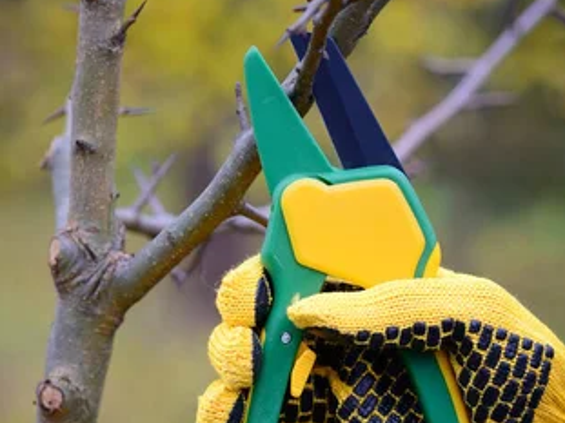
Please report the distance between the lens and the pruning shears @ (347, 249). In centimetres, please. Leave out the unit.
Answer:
58.9
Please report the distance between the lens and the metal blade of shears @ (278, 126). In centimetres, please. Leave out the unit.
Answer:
59.4
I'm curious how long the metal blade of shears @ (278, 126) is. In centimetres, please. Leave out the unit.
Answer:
4.8
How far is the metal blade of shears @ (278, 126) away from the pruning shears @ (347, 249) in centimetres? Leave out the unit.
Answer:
5.3
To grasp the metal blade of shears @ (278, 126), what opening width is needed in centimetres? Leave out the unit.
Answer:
1.8
